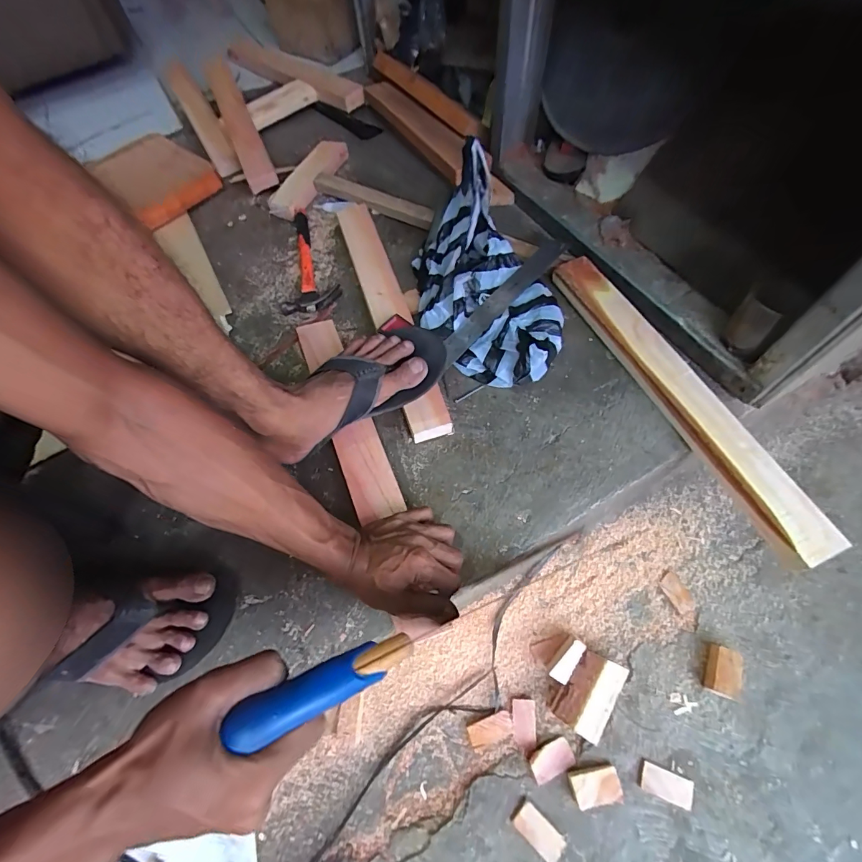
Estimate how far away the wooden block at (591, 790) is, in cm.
48.2
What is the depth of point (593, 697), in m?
0.500
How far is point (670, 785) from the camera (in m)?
0.480
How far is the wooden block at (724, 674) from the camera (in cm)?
52.0
